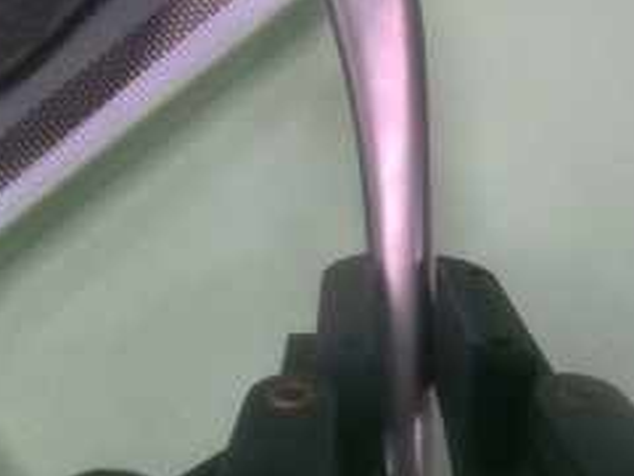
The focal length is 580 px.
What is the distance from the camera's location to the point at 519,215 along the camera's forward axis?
13.9cm

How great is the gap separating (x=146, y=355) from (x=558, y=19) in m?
0.135

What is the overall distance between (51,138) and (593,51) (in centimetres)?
14.1

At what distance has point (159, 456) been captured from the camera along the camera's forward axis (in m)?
0.130

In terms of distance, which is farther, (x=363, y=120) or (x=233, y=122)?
(x=233, y=122)

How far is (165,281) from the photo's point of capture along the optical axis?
0.138 metres

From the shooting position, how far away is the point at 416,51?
0.102m

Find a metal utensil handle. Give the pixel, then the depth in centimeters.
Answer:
(387, 152), 9.8 centimeters

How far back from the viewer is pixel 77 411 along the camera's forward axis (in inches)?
5.21

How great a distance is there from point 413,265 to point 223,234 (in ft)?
0.196

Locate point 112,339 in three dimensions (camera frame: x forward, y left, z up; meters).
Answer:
(0.135, 0.048, -0.024)

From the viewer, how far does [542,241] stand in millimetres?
138

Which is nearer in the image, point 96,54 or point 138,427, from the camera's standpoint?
point 138,427

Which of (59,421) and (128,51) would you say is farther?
(128,51)

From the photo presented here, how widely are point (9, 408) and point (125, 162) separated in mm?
62

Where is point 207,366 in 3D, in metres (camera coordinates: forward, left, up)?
(0.134, 0.025, -0.030)

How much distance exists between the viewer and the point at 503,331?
0.076 m

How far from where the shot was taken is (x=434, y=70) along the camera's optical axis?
148 millimetres
